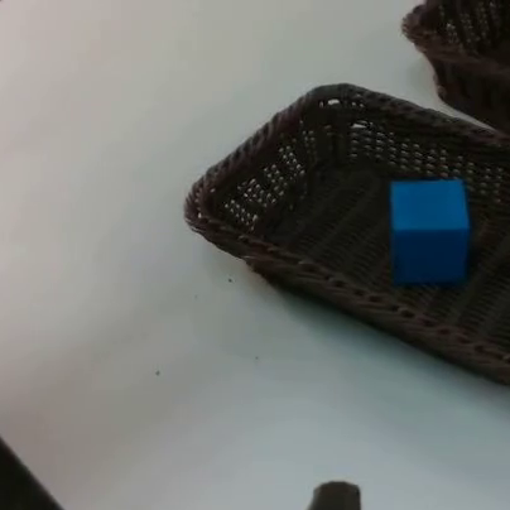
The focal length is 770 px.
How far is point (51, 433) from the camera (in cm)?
47.8
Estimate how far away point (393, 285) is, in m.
0.53
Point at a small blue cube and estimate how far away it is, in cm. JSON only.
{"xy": [427, 208], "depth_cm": 50.4}
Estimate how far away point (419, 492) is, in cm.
43.5
